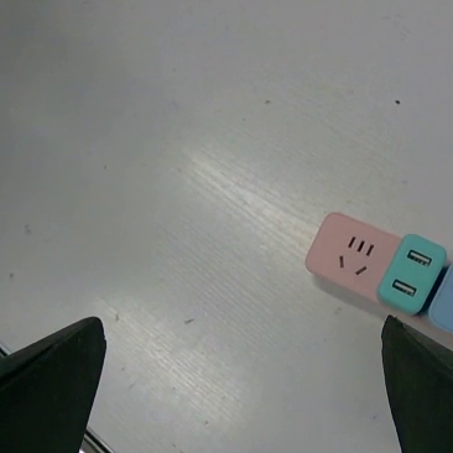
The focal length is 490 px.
Does the pink power strip need to be pushed right or left to be horizontally centred in the photo?
Left

Would the teal plug turn out too wide for fingers spreading to 0.5 inches? True or false?
True

